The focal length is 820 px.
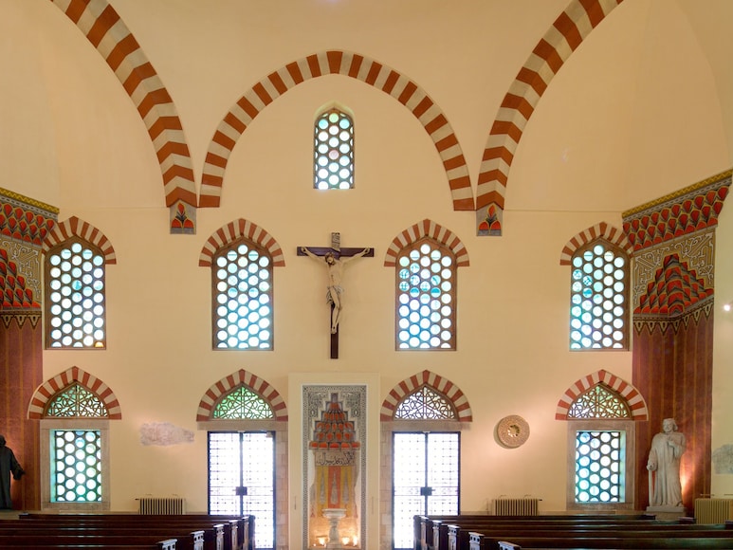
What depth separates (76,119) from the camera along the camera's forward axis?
1617cm

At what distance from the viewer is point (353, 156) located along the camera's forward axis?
17.2m

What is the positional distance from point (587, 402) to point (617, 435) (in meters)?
0.92

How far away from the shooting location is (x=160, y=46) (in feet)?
50.6

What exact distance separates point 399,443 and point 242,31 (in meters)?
8.75

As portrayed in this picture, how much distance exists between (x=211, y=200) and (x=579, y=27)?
7.88 metres

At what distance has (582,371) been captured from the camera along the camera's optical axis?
17.0m

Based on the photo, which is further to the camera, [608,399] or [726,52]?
[608,399]

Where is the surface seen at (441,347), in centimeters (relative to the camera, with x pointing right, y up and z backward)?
(155, -150, -1708)

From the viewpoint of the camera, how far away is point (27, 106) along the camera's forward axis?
1562 cm

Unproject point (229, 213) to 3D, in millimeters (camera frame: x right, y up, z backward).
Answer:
(-2822, 1263, -16838)

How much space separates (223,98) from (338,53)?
2.47 m

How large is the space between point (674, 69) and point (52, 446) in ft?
45.8

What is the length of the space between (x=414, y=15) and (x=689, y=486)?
1024cm

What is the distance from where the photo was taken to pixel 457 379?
16.8m

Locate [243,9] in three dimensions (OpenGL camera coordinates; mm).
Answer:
(-2284, 4926, -15108)

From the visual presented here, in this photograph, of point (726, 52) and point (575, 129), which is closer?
point (726, 52)

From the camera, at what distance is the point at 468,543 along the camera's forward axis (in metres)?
10.7

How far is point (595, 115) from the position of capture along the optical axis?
16.7 metres

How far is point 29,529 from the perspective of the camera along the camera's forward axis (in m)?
10.9
